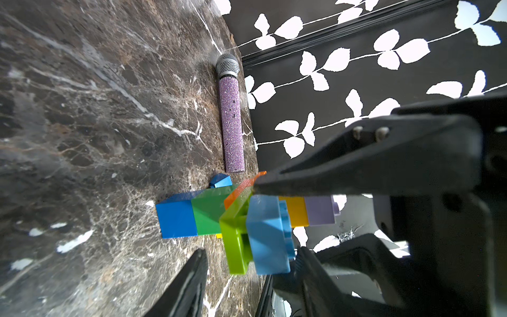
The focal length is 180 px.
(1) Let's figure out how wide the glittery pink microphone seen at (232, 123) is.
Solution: 4.1 centimetres.
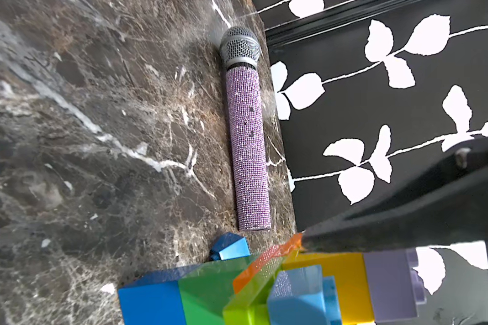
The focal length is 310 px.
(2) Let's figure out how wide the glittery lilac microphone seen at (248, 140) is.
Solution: 3.9 centimetres.
